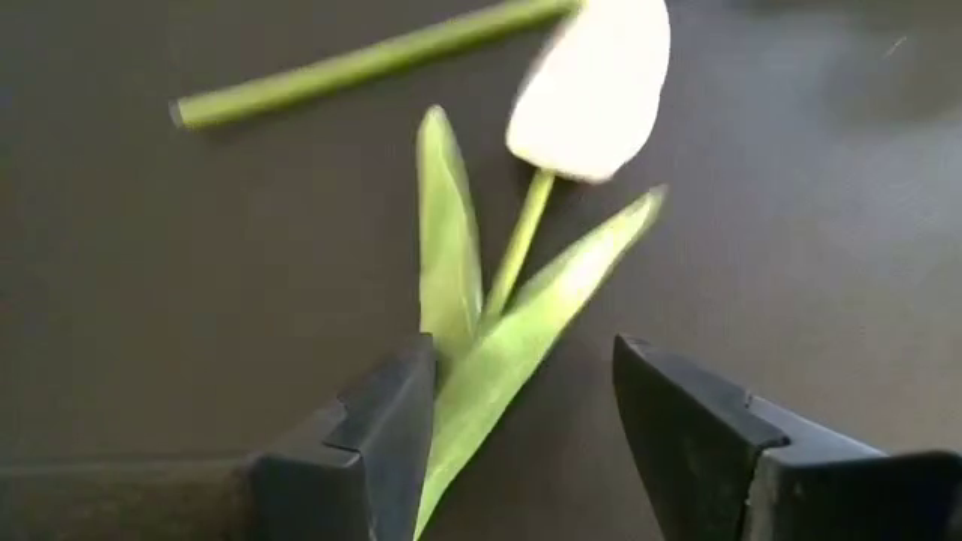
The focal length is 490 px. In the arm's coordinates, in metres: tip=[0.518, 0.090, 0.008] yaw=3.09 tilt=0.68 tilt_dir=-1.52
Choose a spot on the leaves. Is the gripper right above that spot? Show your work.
Leaves: at (504, 353)
Spot straight below the gripper: (536, 360)
Gap right in the image ≈ -0.008 m
Gap up in the image ≈ 0.002 m
Image right, in the arm's axes = (cos(yaw), sin(yaw)) = (cos(3.09), sin(3.09)) = (-0.999, 0.052)
Image up, in the arm's axes = (-sin(yaw), cos(yaw)) = (-0.052, -0.999)
Move = gap right × image right + gap up × image up = -0.008 × (-0.999, 0.052) + 0.002 × (-0.052, -0.999) = (0.008, -0.002) m
Target = tip + move = (0.518, 0.090) + (0.008, -0.002) = (0.526, 0.088) m
Distance to move = √(0.008² + (-0.002)²) = 0.008 m
Lined up (within 0.02 m)? 0.008 < 0.02, so yes
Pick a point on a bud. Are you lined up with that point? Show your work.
Bud: at (594, 81)
Spot straight below the gripper: (536, 360)
Gap right in the image ≈ 0.014 m
Gap up in the image ≈ 0.061 m
Image right, in the arm's axes = (cos(yaw), sin(yaw)) = (cos(3.09), sin(3.09)) = (-0.999, 0.052)
Image up, in the arm's axes = (-sin(yaw), cos(yaw)) = (-0.052, -0.999)
Move = gap right × image right + gap up × image up = 0.014 × (-0.999, 0.052) + 0.061 × (-0.052, -0.999) = (-0.017, -0.060) m
Target = tip + move = (0.518, 0.090) + (-0.017, -0.060) = (0.501, 0.030) m
Distance to move = √((-0.017)² + (-0.060)²) = 0.062 m
Lined up (within 0.02 m)? 0.062 ≥ 0.02, so no
